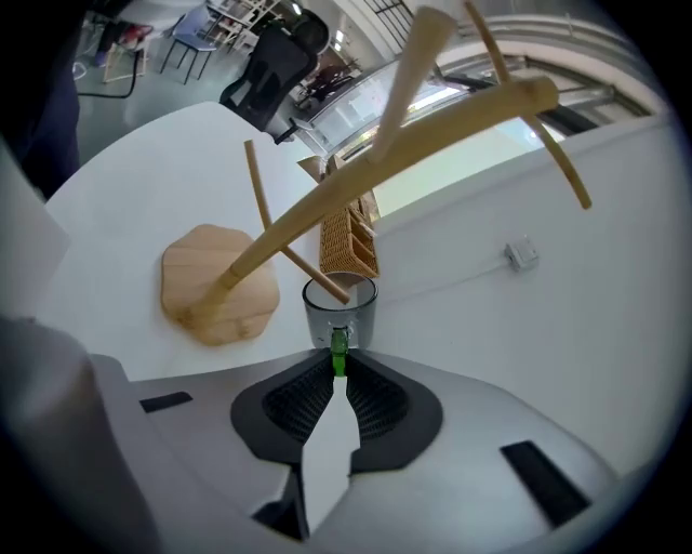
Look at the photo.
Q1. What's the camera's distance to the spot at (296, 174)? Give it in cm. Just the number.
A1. 42.8

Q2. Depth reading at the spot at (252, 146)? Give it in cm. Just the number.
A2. 11.1

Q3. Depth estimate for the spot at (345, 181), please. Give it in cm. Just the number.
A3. 8.3

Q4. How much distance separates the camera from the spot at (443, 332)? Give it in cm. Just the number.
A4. 41.3

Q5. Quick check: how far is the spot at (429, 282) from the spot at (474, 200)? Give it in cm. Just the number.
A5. 36.3

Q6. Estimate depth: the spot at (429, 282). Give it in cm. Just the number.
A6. 49.8

